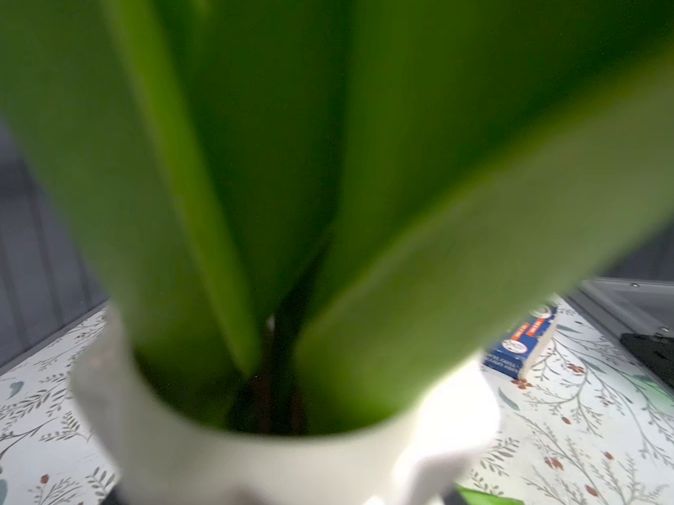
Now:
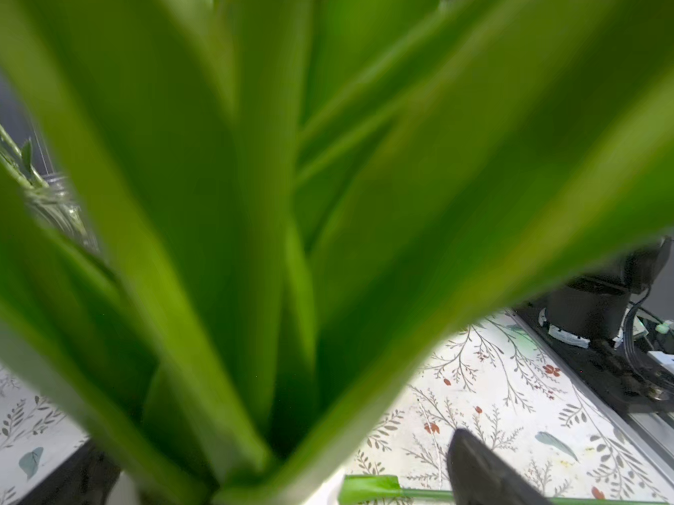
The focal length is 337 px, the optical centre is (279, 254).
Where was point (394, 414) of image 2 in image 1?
[508, 441]
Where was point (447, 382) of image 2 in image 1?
[566, 420]
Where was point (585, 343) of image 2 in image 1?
out of view
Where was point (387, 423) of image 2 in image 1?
[501, 449]
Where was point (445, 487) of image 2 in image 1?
out of view
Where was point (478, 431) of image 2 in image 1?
[612, 477]
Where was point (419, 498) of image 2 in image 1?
out of view
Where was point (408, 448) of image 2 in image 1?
[529, 478]
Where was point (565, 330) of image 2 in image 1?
out of view
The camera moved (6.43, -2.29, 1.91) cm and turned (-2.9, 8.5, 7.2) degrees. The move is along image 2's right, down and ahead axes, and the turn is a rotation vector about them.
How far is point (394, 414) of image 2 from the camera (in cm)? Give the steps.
Same point in image 1: (508, 441)
Lens distortion: small, but non-square pixels can throw off triangulation
Depth by eye ≈ 30.4 cm
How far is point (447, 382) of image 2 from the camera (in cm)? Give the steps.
Same point in image 1: (566, 420)
Lens distortion: small, but non-square pixels can throw off triangulation
Depth by eye ≈ 33.2 cm
